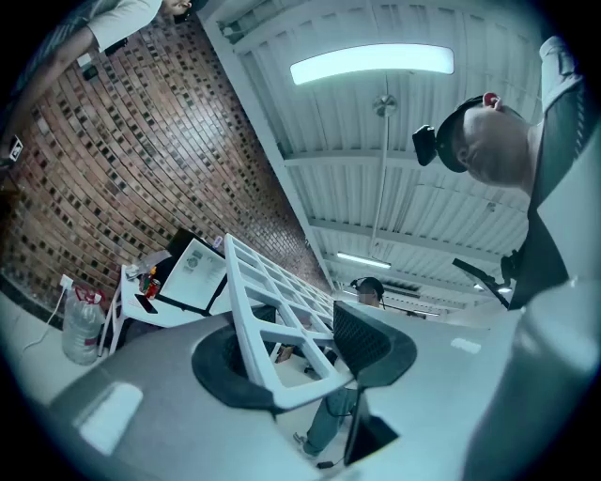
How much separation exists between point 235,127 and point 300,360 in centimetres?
416.6

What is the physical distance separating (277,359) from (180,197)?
9.090 feet

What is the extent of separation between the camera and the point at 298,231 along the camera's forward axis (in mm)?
2672

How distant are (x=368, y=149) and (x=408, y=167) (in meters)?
0.505

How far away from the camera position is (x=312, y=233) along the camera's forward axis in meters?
3.253

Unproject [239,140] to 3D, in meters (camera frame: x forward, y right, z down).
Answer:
(1.210, -0.632, -0.984)

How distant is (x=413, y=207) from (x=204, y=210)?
2.660 meters

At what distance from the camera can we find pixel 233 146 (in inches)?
45.97

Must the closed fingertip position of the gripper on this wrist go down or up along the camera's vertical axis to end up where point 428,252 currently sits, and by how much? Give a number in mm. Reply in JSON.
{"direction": "down", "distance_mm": 266}

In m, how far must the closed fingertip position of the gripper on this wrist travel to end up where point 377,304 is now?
1.088

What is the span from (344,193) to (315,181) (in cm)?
52.2

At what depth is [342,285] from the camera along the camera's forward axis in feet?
19.047

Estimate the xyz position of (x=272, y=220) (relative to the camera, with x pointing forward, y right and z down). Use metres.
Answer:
(1.963, -0.414, -0.238)

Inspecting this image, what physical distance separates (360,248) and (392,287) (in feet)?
8.067

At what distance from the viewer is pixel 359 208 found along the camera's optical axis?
2348mm

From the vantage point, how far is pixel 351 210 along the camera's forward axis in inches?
97.60

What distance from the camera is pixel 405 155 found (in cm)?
122.1

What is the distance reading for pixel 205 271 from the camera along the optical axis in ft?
3.454

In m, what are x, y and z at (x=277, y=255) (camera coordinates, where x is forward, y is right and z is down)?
(2.233, -0.395, 0.286)

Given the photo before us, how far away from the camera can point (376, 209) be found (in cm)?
200.3

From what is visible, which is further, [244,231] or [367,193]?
[367,193]

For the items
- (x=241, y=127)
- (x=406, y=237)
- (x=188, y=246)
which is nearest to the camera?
(x=188, y=246)

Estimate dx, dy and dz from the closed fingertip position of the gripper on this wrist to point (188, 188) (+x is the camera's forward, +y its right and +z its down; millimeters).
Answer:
(817, -922, -446)

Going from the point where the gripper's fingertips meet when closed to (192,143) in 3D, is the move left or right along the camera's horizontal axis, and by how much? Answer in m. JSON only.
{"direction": "left", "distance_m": 0.884}

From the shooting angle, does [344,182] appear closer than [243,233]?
No

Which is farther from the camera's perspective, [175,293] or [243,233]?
[243,233]

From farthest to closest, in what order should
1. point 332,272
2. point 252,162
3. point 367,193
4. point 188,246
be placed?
point 332,272, point 367,193, point 252,162, point 188,246
